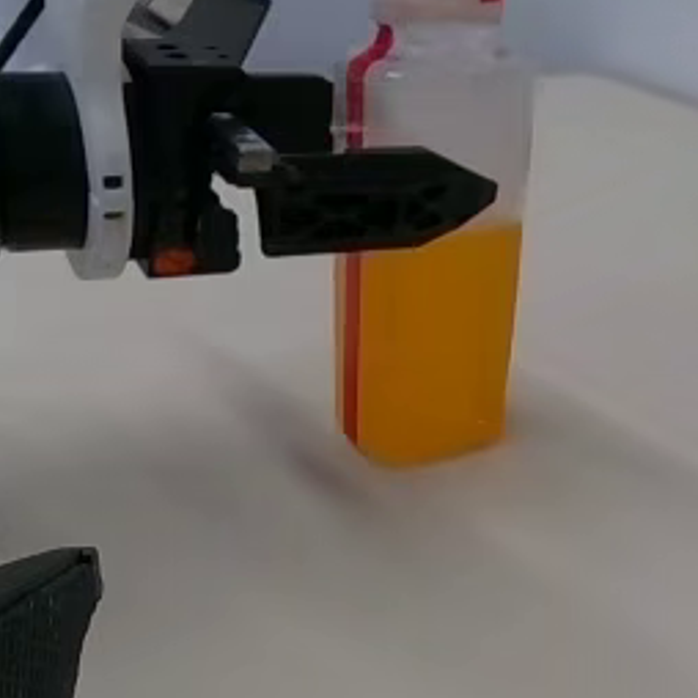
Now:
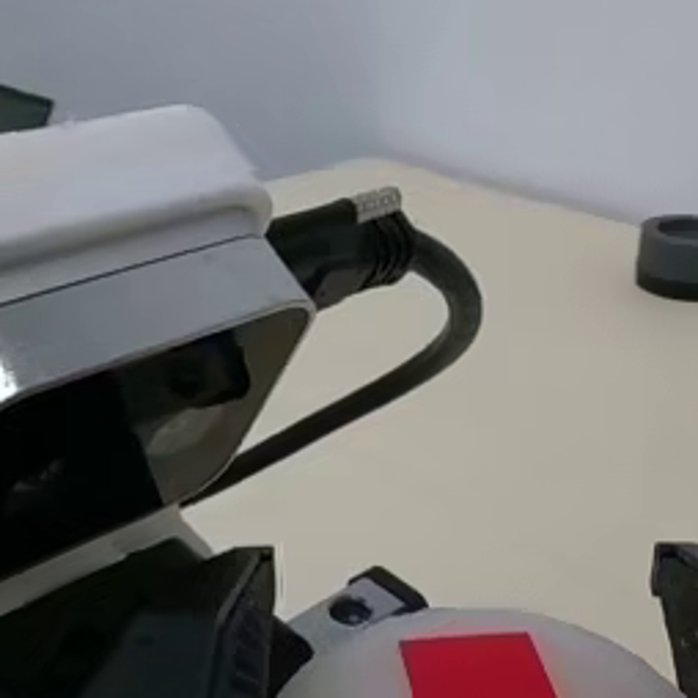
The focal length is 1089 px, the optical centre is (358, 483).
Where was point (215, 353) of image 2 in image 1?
moved
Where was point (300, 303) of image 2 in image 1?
moved
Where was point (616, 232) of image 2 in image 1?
out of view
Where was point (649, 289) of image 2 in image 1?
out of view
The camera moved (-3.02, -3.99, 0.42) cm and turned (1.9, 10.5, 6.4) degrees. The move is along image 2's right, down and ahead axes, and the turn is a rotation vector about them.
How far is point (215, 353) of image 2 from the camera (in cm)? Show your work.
In image 1: it moved, so can't triangulate
Depth by eye: about 11.4 cm
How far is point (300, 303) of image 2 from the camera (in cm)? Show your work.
In image 1: it moved, so can't triangulate
Depth by eye: about 11.6 cm
